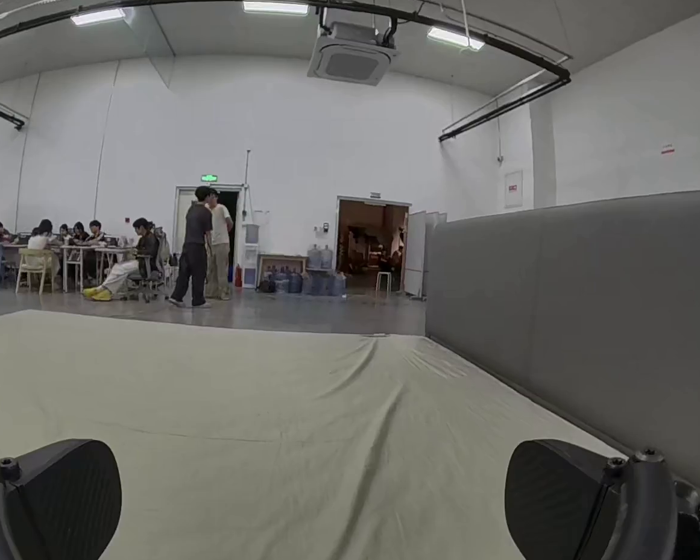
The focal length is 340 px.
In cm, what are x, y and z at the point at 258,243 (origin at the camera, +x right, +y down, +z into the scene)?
(-189.7, -76.0, 696.0)

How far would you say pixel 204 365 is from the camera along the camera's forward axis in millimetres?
923

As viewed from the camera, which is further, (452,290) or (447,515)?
(452,290)

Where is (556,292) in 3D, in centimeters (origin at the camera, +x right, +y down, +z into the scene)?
(51.2, 3.2, 75.6)

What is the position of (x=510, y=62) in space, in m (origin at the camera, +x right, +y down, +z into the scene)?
(3.689, -4.729, 6.094)

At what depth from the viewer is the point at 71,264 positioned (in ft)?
14.526

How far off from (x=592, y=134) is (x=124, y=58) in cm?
1077.3

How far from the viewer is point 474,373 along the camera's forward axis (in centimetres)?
102.8

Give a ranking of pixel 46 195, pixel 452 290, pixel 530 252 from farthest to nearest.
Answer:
pixel 46 195 → pixel 452 290 → pixel 530 252

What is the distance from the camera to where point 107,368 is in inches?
30.28

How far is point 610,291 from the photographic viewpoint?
591 millimetres

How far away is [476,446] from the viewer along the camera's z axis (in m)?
0.589

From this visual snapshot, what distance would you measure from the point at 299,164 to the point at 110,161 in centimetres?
436.2

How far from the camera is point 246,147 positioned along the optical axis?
677.8cm

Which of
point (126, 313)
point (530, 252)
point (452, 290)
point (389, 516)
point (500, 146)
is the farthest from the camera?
point (500, 146)

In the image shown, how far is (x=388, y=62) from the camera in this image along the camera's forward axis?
149.69 inches

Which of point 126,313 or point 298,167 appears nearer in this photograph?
point 126,313

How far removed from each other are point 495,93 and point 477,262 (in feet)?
28.961

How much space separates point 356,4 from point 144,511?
14.419ft

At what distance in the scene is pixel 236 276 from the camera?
22.587 ft

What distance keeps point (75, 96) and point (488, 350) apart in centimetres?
958.6

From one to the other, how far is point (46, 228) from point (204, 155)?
3.682 meters

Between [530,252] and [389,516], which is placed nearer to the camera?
[389,516]
